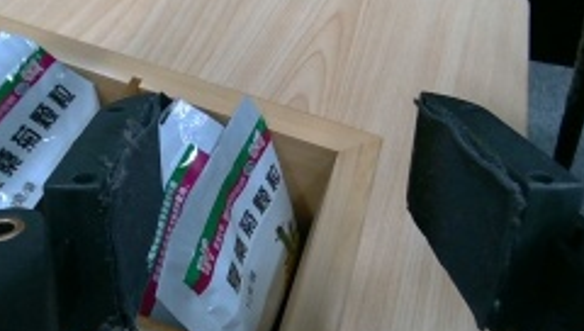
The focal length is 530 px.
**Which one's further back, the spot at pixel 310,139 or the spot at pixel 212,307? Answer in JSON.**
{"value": "spot at pixel 310,139"}

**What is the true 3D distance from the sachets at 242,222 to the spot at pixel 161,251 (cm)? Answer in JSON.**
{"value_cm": 2.4}

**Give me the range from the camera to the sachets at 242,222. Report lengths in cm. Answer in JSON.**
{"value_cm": 14.7}

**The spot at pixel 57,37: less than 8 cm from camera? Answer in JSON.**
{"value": false}

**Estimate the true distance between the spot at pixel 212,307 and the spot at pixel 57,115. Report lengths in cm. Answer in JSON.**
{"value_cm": 7.7}

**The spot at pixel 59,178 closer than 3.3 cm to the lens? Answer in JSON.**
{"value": false}

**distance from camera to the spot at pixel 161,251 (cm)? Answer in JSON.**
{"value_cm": 13.4}

